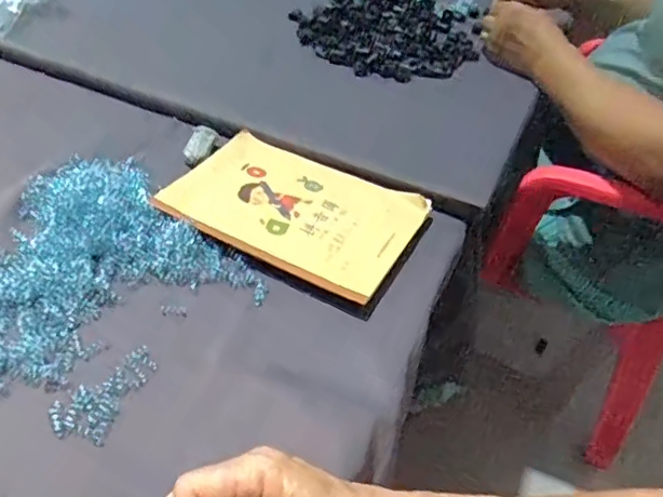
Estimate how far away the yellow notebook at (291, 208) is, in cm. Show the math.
Edge pixels: (196, 165), (398, 258)
Actual span ≈ 19.5 cm
Apparent span = √((398 - 196)² + (258 - 165)²) = 222 px
Focal length ≈ 600 px
Depth = focal length · actual span / apparent span = 600 · 19.5 / 222 = 52.7 cm
